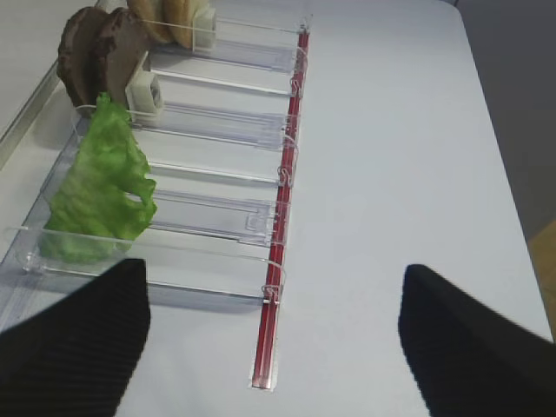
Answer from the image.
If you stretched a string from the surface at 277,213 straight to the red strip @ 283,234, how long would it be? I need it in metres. approx 0.020m
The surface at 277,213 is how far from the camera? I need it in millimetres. Looks like 342mm.
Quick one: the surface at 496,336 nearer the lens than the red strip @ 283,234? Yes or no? Yes.
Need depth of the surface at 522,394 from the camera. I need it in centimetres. Maybe 6.6cm.
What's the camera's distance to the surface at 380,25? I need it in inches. The depth is 20.4in.
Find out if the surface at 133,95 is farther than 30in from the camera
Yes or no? No.
